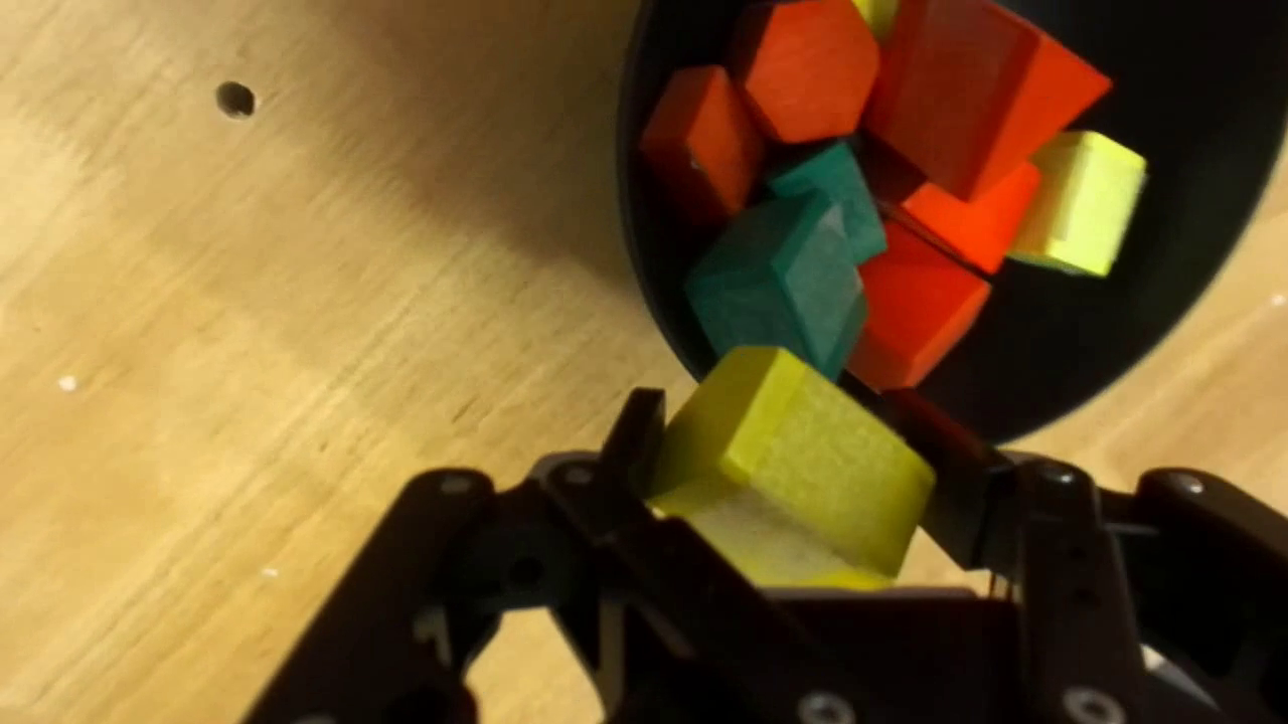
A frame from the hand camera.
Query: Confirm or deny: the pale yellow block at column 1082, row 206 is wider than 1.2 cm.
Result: yes
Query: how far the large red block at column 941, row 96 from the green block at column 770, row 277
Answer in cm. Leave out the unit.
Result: 6.4
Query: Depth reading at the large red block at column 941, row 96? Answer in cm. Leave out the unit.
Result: 18.1
